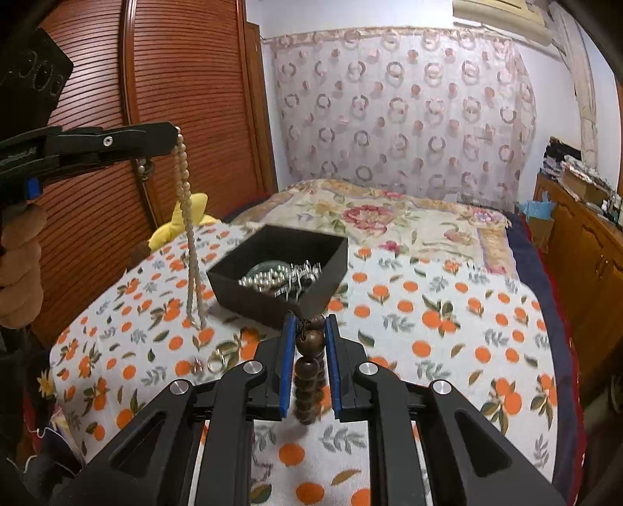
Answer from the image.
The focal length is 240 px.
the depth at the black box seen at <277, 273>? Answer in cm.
It's 32.1cm away.
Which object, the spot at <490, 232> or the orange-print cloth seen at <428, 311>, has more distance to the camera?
The spot at <490, 232> lies farther out.
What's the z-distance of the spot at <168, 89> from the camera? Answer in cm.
It's 66.2cm away.
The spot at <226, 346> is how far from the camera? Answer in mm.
Somewhere near 243mm.
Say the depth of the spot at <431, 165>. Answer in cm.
About 170.5cm from the camera.
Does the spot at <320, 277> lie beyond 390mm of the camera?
no
